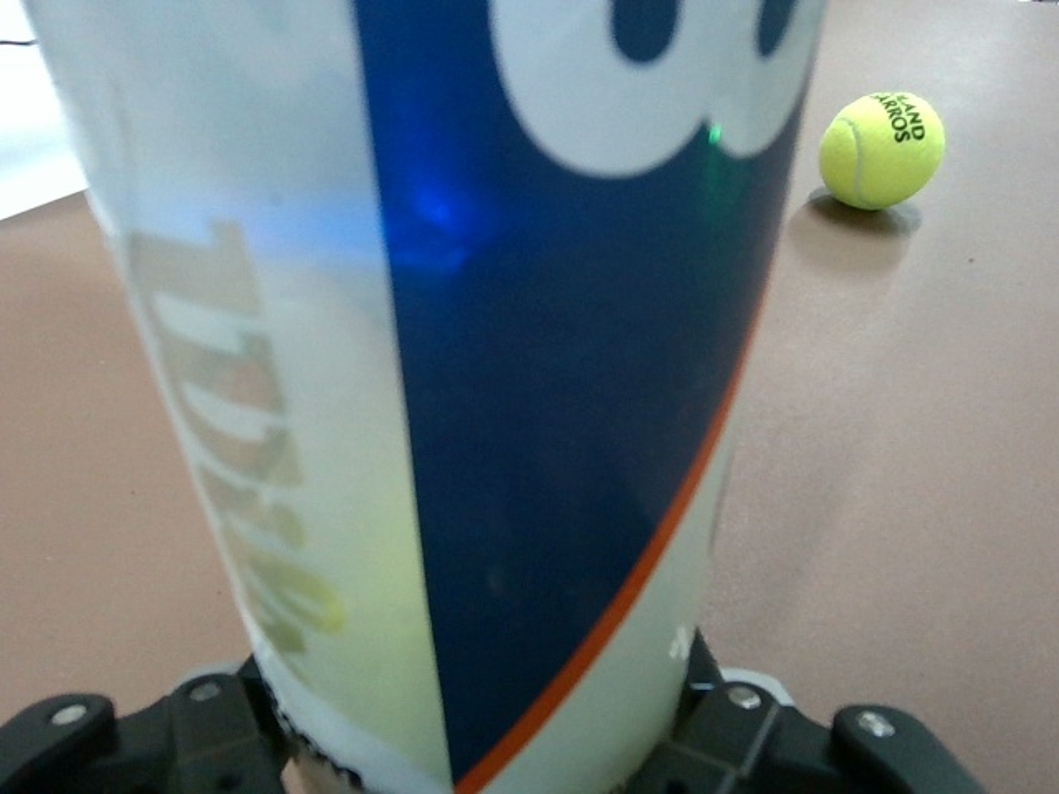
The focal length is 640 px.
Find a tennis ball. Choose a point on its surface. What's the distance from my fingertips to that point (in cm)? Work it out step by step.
Where the fingertips would meet: pixel (494, 646), depth: about 16.4 cm
Tennis ball: pixel (884, 144), depth: about 36.2 cm
Ahead = object depth - fingertip depth = 36.2 - 16.4 = 19.8 cm
Right of the fingertips: about 21.0 cm
Down from the fingertips: about -21.0 cm
Straight-line distance = sqrt(ahead^2 + right^2 + down^2) = sqrt(19.8^2 + 21.0^2 + (-21.0)^2) = 35.7 cm
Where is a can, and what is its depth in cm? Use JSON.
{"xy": [442, 248], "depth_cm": 5.1}
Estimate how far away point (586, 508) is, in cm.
6.7
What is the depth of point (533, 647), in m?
0.074
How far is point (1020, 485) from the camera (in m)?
0.243
